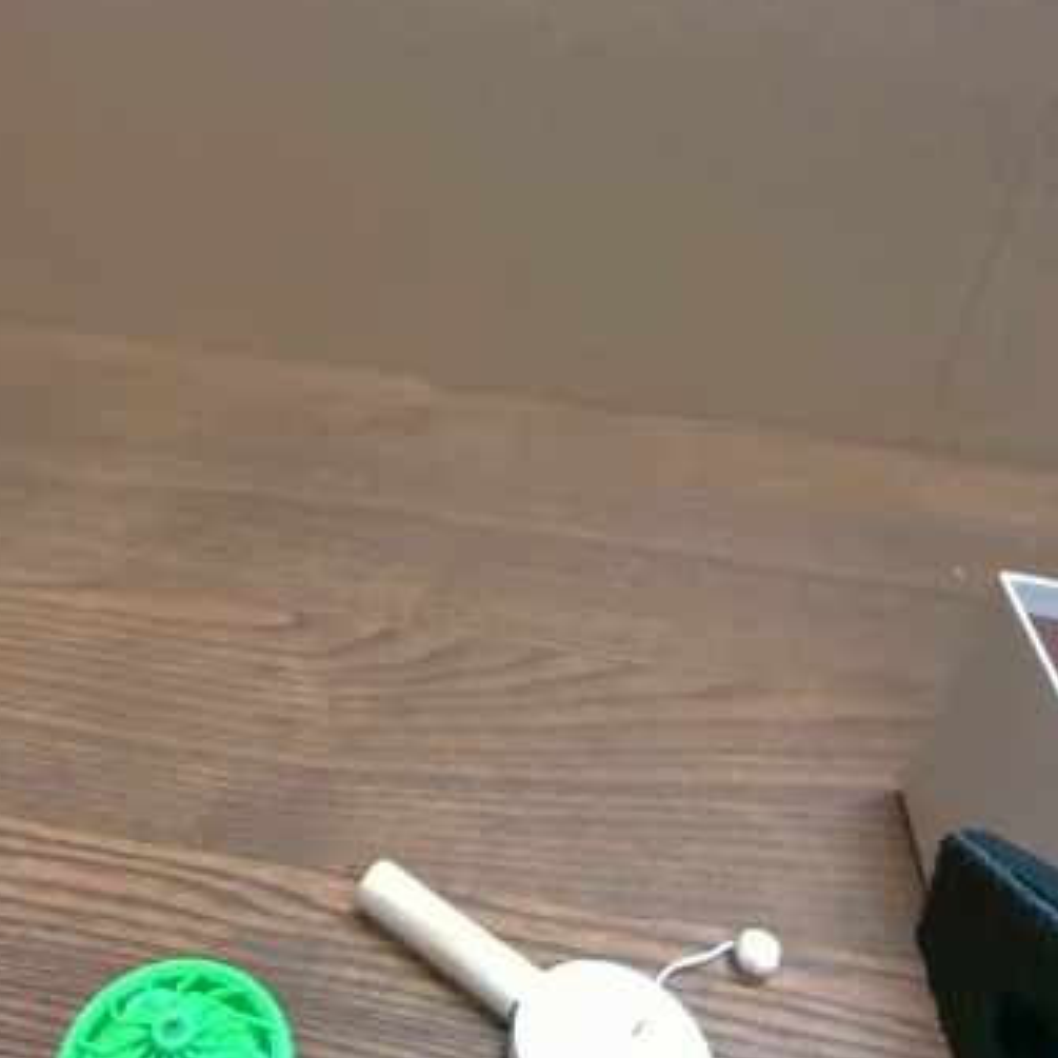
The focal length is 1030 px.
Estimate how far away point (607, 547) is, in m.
0.475
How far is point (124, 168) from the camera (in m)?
0.578
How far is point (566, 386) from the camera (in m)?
0.615
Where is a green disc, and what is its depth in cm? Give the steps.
Location: (187, 1015)
Edge pixels: (83, 1013), (279, 1013)
Size in the image = 279 - 83 = 196 px
Physical size ≈ 4.4 cm
Distance = focal length * physical size / size in the image = 1030 * 4.4 / 196 = 23.1 cm
